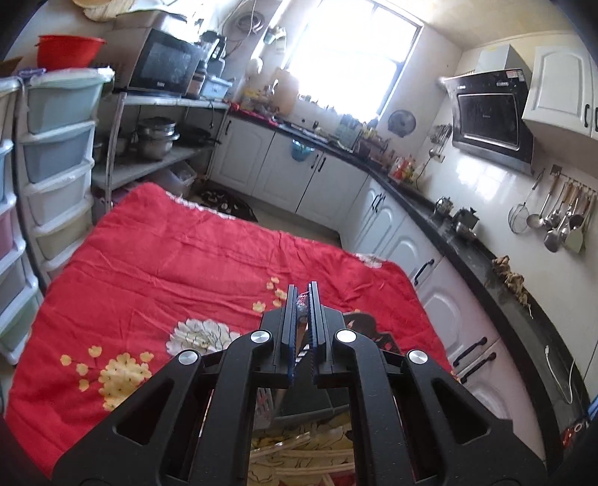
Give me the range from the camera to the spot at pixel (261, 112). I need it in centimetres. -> 177.9 cm
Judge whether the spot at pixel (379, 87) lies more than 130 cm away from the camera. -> yes
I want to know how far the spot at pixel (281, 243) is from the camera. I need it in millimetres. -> 549 mm
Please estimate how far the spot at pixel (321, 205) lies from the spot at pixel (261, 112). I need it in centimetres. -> 97.8 cm
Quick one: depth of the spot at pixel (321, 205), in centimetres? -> 194.9 cm
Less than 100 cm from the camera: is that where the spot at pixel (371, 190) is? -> no
